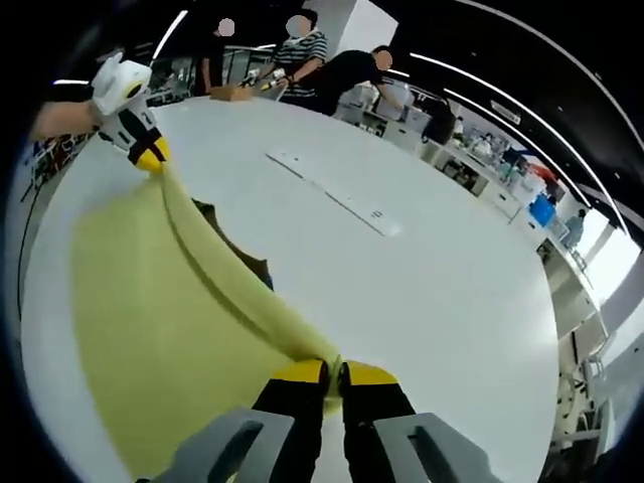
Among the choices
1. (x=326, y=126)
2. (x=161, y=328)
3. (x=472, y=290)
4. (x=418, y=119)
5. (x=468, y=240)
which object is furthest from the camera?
(x=418, y=119)

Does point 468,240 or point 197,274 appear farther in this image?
point 468,240

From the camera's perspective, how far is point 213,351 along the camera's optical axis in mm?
120

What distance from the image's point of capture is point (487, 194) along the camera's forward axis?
151.9 cm

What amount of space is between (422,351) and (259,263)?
174 mm

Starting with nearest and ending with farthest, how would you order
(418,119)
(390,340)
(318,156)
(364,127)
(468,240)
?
1. (390,340)
2. (468,240)
3. (318,156)
4. (418,119)
5. (364,127)

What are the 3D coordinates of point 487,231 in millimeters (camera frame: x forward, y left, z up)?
(433, -398, 69)

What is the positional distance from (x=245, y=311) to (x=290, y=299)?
0.047 m

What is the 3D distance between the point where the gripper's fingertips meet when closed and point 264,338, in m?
0.058

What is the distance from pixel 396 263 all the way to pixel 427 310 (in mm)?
69

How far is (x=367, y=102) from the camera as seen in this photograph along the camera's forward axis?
2.001 meters

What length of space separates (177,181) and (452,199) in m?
0.599

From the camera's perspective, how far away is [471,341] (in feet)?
0.627

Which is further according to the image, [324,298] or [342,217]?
[342,217]

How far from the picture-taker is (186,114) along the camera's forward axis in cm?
58.2

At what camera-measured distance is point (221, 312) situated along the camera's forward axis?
140 millimetres

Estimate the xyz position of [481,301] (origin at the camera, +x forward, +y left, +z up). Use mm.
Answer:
(243, -214, -60)

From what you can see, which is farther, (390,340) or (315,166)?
(315,166)

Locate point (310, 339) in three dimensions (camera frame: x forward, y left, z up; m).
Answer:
(0.125, 0.012, -0.050)

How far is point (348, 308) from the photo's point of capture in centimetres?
19.0

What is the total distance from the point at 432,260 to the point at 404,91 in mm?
2301

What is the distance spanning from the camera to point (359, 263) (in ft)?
0.769

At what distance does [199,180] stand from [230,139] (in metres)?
0.222

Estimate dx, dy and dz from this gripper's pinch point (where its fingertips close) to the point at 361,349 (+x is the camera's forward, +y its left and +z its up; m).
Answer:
(0.036, -0.014, -0.019)

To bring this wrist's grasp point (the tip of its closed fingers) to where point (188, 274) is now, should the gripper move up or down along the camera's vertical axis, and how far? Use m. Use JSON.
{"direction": "up", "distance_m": 0.043}

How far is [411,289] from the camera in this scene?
0.225 meters

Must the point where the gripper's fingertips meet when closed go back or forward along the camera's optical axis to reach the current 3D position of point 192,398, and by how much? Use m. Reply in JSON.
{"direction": "back", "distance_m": 0.034}
